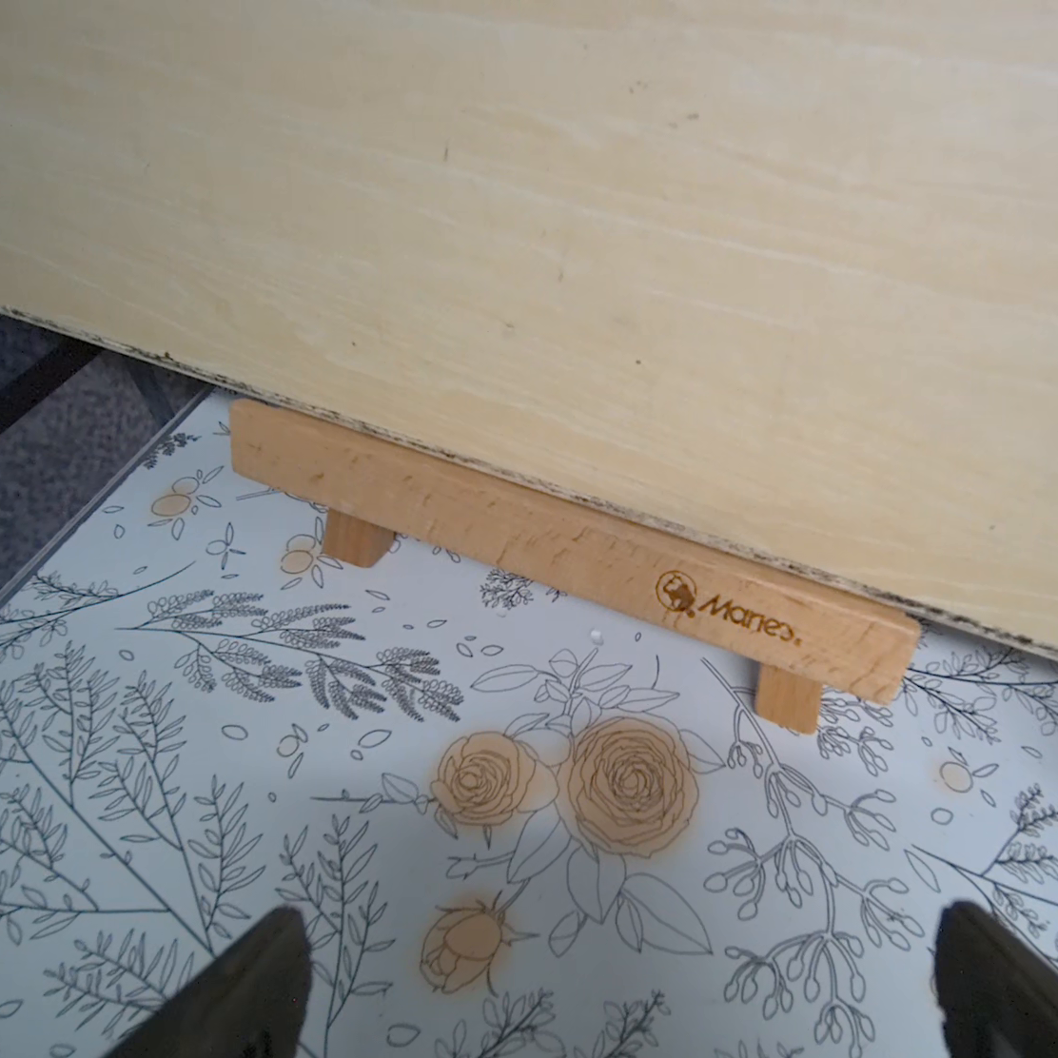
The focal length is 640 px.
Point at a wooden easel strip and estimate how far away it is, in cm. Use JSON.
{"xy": [818, 632], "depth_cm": 15.3}
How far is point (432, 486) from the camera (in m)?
0.170
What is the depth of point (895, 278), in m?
0.138
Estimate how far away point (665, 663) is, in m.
0.210
